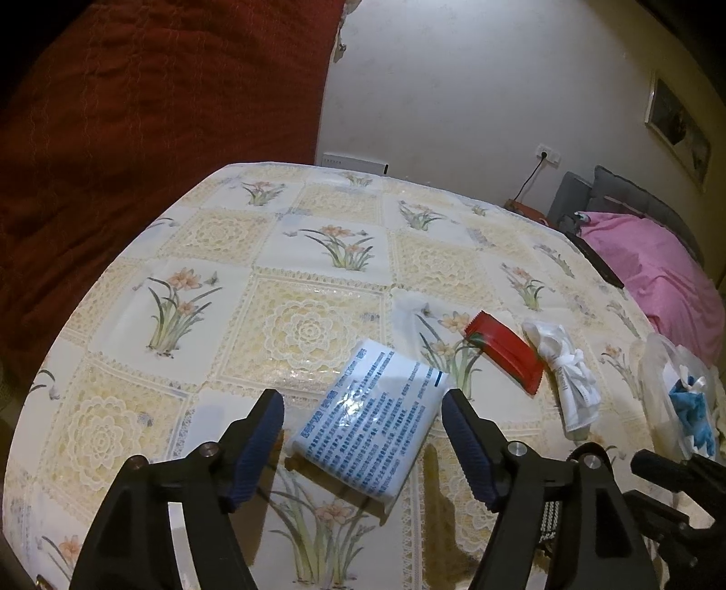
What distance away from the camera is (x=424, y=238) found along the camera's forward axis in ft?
0.931

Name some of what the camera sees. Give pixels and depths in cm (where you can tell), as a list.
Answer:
- white tissue pack (372, 427): 11.6 cm
- pink blanket (658, 272)
- floral tablecloth (318, 254): 22.8 cm
- red curtain (159, 114)

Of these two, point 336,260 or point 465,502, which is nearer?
point 465,502

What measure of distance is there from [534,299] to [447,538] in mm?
241

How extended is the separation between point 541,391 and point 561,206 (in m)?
1.801

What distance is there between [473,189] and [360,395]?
69.52 inches

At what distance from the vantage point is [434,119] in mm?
1275

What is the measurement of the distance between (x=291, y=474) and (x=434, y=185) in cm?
176.4

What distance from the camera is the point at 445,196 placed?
15.84 inches

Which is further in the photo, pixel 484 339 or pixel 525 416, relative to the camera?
pixel 484 339

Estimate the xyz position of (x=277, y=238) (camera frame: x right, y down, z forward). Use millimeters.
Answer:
(-79, -74, 236)

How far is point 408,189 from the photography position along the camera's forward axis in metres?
0.388

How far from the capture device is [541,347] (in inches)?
7.31

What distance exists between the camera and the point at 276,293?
188 mm

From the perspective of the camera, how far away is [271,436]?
94 millimetres

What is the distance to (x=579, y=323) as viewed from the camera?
24.5cm

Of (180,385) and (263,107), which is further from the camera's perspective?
(263,107)

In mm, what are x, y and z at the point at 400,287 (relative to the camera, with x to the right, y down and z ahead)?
(28, -25, 217)
